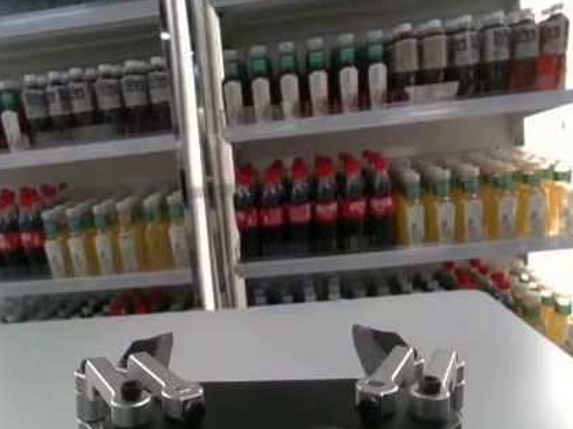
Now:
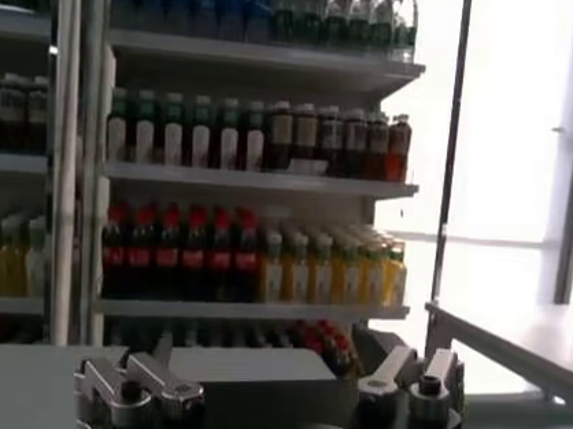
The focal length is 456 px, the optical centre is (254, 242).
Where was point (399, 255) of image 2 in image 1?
[565, 175]
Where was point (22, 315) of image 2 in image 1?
[173, 286]
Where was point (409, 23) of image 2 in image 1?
out of view
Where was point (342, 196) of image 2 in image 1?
[482, 119]
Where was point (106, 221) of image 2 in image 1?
[234, 186]
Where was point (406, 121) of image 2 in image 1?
[560, 11]
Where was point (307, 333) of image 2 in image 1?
[459, 275]
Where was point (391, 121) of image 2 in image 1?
[539, 16]
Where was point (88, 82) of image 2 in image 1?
[199, 51]
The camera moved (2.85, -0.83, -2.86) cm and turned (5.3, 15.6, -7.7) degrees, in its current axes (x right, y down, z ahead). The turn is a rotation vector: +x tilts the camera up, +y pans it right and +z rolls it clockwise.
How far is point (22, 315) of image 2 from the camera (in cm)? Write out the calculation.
In image 1: (173, 286)
Lens distortion: small
Without the rotation = (173, 286) rotated by (-5.3, -15.6, 7.7) degrees = (24, 314)
Shift in x = 24 - 22 = 2 px, too small to triangulate
Depth by eye: about 132.3 cm
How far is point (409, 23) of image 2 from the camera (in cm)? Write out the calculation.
In image 1: out of view, so can't triangulate
Depth by eye: about 129.2 cm
